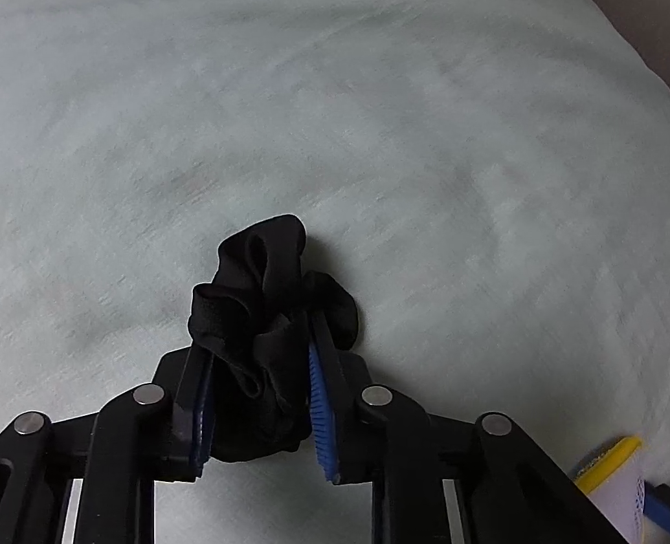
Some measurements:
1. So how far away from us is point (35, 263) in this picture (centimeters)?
Point (35, 263) is at a depth of 10.5cm.
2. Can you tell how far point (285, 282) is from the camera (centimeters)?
Relative to the camera, point (285, 282) sits at a depth of 10.9cm.
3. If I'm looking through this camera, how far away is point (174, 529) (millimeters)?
Along the camera's viewing axis, point (174, 529) is 105mm out.
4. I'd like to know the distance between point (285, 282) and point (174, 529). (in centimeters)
The distance separating point (285, 282) and point (174, 529) is roughly 9.2cm.
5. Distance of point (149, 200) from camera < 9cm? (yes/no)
no
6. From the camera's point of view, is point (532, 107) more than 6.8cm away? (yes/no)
yes
